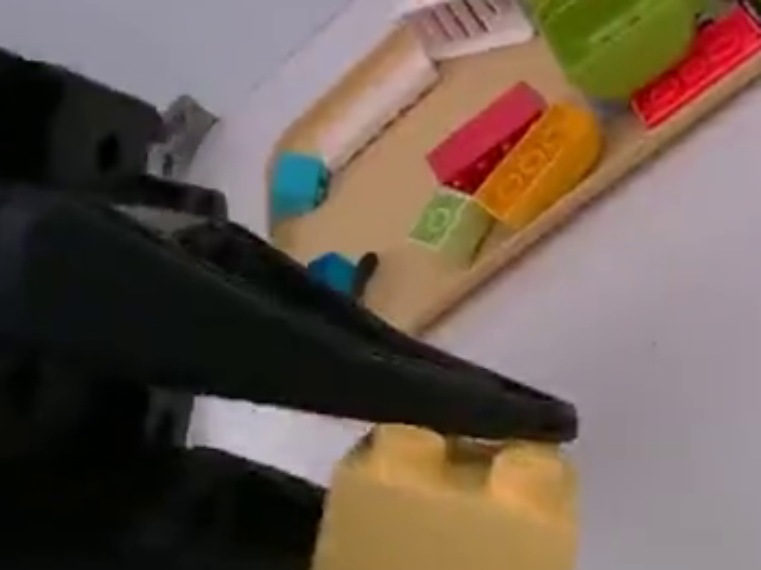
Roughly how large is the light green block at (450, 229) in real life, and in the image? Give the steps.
Physical size ≈ 3.2 cm
Opposite edges: (436, 254), (470, 198)
Apparent size = √((470 − 436)² + (254 − 198)²) = 66 px
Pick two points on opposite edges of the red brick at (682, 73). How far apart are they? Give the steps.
Physical size ≈ 6.5 cm
Opposite edges: (636, 108), (758, 19)
Apparent size = √((758 − 636)² + (108 − 19)²) = 151 px
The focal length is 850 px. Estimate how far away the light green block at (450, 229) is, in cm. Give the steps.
Distance = focal length × physical size / apparent size = 850 × 3.2 / 66 = 41.2 cm
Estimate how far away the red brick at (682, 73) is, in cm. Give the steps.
Distance = focal length × physical size / apparent size = 850 × 6.5 / 151 = 36.6 cm
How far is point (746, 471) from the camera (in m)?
0.29
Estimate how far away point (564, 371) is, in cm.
36.8
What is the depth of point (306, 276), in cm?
15.4
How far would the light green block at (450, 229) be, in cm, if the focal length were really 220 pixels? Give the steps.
Distance = focal length × physical size / apparent size = 220 × 3.2 / 66 = 10.7 cm
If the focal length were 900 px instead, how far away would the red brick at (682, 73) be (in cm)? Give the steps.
Distance = focal length × physical size / apparent size = 900 × 6.5 / 151 = 38.7 cm
